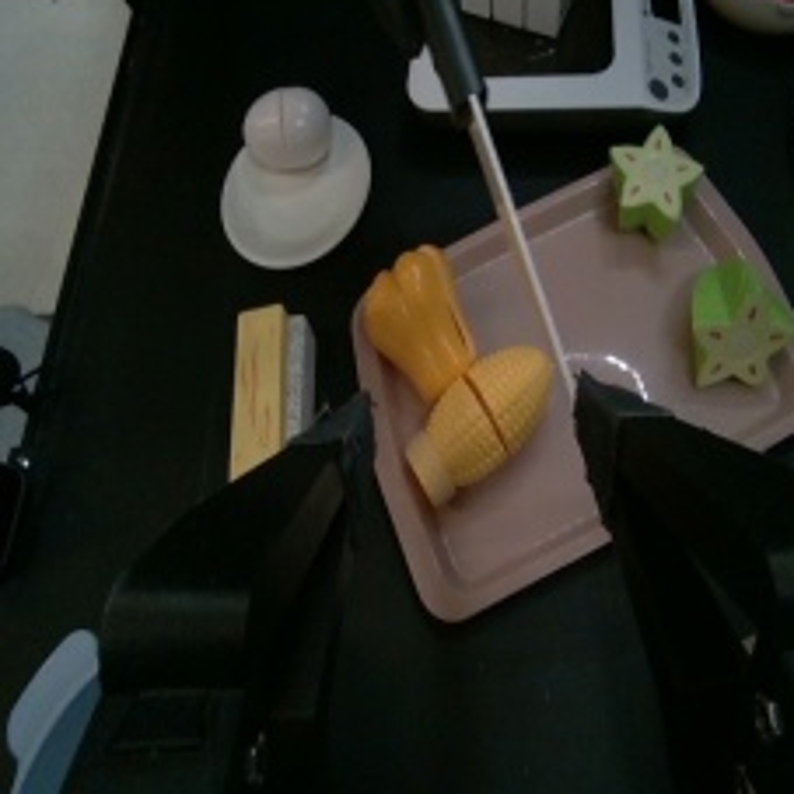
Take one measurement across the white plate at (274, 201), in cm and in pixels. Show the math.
Real span ≈ 9.1 cm
Edges: (225, 228), (368, 171)
Span in pixels = √((368 - 225)² + (228 - 171)²) = 154 px
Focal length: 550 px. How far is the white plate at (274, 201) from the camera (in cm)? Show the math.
Distance from the camera = focal length × real span / span in pixels = 550 × 9.1 / 154 = 32.5 cm
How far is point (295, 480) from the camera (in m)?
0.097
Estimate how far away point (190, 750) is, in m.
0.066
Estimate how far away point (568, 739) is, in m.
0.225
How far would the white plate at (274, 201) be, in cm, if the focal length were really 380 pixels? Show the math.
Distance from the camera = focal length × real span / span in pixels = 380 × 9.1 / 154 = 22.5 cm
